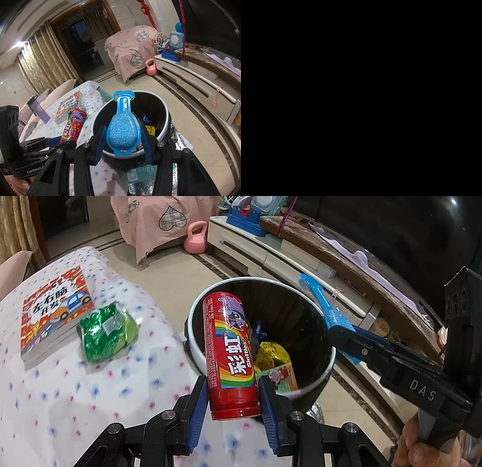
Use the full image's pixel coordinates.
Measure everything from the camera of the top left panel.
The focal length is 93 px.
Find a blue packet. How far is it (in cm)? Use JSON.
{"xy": [123, 129], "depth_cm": 10.3}
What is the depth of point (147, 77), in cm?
135.8
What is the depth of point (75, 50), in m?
2.738
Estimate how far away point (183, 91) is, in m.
0.869
